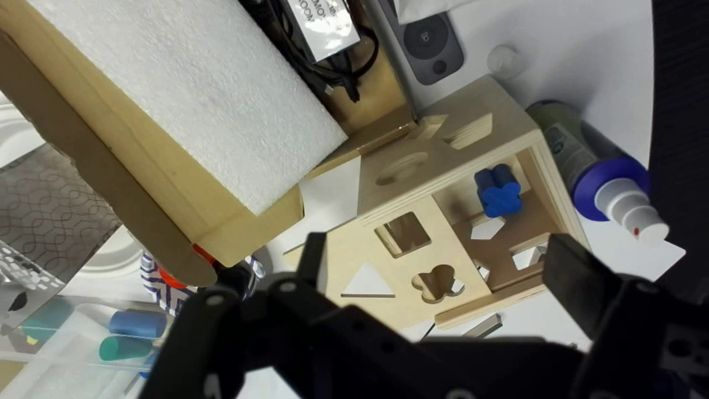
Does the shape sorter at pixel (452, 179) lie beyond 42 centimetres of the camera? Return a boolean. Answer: False
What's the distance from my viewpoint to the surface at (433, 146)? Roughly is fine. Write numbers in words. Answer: Thirty-two centimetres.
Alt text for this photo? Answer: A robot gripper above a cluttered white table with a wooden shape sorter, an open cardboard box and a bottle.
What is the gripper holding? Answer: Nothing, as far as can be seen.
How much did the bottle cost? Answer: The photo doesn't show the bottle's price, so I can't tell.
